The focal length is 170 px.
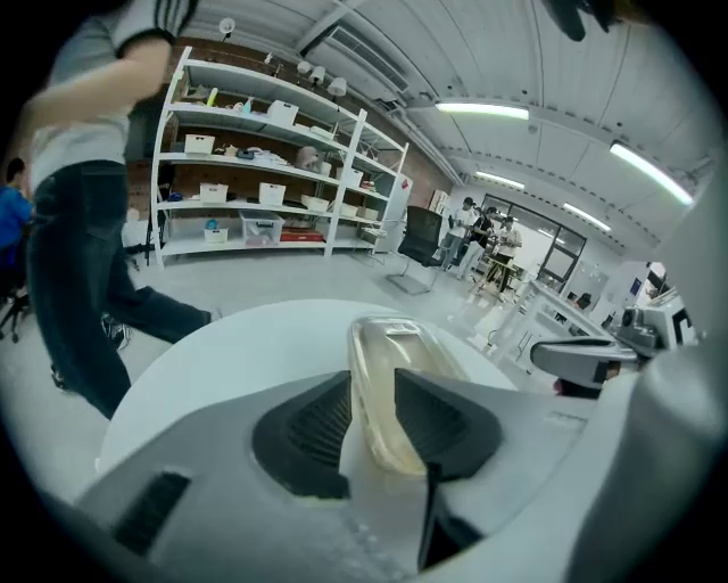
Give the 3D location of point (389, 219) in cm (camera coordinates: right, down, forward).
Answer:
(36.4, -116.0, 284.7)

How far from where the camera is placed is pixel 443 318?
1.743 m

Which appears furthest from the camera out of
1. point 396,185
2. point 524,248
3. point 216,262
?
point 524,248

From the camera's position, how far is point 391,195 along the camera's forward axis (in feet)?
8.369

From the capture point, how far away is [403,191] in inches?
106.92

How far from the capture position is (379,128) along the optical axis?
2301 millimetres

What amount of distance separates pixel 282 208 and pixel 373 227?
5.376 ft

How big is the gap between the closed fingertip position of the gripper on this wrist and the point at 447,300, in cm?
237.3

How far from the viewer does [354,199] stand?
272.7cm

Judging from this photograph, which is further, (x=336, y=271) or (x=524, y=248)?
(x=524, y=248)

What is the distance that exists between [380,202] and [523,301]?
2.440 metres

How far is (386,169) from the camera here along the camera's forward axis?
87.02 inches

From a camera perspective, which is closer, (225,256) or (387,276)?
(225,256)

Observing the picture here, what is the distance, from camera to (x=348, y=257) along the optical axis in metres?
2.496

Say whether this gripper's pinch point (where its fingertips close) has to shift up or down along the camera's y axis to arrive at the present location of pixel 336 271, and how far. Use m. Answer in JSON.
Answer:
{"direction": "up", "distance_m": 0.226}

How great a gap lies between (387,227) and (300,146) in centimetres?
181.9

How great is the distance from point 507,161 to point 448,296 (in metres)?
3.253

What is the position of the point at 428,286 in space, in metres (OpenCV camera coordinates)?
(0.857, 0.001, 2.392)

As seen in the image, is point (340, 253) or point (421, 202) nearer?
point (340, 253)

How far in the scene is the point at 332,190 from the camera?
2355 mm

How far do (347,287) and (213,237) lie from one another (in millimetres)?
1442

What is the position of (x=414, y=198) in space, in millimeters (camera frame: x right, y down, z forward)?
(1115, -2121, 3830)

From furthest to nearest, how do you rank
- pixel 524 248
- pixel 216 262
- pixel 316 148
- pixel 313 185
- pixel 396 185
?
pixel 524 248 → pixel 396 185 → pixel 313 185 → pixel 316 148 → pixel 216 262

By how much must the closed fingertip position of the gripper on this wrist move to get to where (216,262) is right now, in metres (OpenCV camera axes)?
(-1.510, -0.289, 1.261)

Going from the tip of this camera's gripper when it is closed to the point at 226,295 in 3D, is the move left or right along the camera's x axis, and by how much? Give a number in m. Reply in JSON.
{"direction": "left", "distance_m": 1.083}

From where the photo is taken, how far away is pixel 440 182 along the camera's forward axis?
4.271m

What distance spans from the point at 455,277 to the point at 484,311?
1.307 m
